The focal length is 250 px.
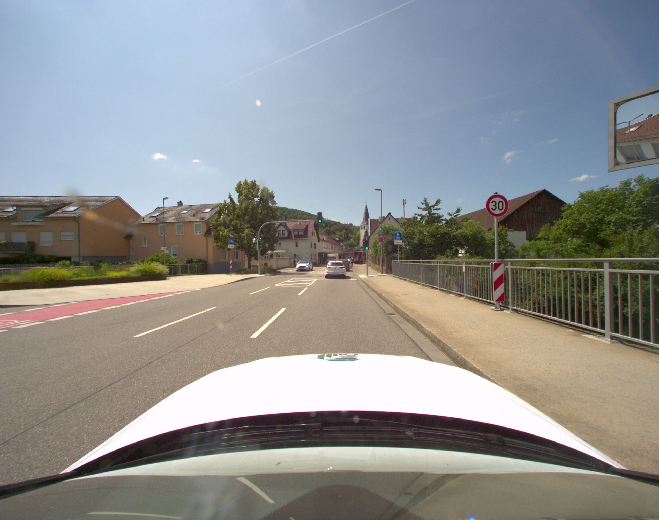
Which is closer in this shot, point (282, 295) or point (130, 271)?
point (282, 295)

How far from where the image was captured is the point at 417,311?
663 centimetres

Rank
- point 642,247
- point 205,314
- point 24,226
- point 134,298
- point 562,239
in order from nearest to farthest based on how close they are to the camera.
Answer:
point 205,314 → point 134,298 → point 642,247 → point 562,239 → point 24,226

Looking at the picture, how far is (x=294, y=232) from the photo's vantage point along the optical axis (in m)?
63.9

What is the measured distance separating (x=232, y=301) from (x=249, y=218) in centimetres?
1945

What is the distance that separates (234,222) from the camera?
27.2 meters

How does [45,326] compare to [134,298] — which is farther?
[134,298]

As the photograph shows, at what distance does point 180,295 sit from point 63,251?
30291 mm

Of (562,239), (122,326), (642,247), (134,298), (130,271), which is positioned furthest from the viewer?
(562,239)

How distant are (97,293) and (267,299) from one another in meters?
8.24

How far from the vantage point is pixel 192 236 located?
32402mm

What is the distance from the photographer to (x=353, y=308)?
7994 millimetres

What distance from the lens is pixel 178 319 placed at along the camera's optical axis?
21.8 ft

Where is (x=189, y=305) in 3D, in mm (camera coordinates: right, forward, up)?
(-4721, 8592, -1532)

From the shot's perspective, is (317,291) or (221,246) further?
(221,246)

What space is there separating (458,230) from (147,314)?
23364 millimetres

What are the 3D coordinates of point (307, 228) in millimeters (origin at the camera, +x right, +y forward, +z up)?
(-5640, 64731, 8090)

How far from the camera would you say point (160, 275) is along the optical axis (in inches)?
687

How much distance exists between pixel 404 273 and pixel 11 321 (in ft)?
53.3

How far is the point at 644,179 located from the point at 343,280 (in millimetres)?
21786

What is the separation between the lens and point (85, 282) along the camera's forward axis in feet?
45.2

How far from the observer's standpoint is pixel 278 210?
98.0 feet

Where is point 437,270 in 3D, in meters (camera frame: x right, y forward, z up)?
(4.71, 10.79, -0.45)
